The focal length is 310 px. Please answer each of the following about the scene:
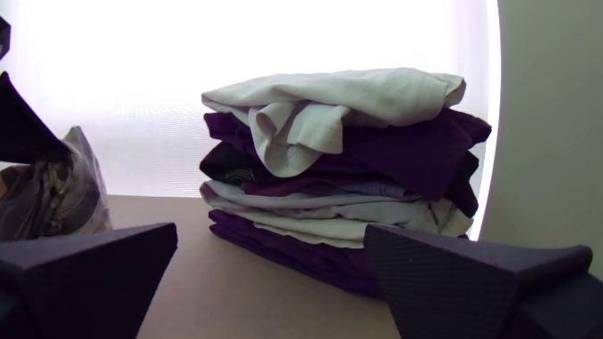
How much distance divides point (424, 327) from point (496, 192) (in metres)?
0.76

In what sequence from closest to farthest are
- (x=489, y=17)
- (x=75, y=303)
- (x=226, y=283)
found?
(x=75, y=303)
(x=226, y=283)
(x=489, y=17)

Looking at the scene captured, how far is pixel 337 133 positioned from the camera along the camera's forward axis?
25.6 cm

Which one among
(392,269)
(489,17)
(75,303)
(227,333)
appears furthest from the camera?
(489,17)

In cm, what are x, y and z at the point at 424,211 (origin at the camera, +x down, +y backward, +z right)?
(3.9, -26.3, 11.3)

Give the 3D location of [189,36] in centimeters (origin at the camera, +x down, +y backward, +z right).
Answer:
(-27.5, -55.9, -22.8)

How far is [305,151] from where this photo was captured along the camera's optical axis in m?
0.30

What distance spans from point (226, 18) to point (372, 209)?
49.3cm

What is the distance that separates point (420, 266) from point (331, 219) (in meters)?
0.24

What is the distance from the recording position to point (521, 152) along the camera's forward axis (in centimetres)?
57.4

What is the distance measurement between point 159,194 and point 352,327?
1.751 ft

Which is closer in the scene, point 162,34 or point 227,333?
point 227,333

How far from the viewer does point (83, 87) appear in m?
0.55

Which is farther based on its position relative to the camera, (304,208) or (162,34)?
(162,34)

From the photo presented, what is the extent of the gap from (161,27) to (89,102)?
9.61 inches

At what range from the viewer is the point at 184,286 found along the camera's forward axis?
300mm

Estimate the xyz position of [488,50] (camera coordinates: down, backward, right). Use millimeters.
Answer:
(-297, -638, 494)

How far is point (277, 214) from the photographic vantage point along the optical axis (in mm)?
349

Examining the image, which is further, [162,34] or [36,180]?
[162,34]

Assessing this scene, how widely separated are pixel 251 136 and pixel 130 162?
409mm

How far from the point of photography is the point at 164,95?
583 millimetres

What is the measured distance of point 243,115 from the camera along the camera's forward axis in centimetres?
35.7

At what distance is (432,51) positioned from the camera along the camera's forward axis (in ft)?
2.05
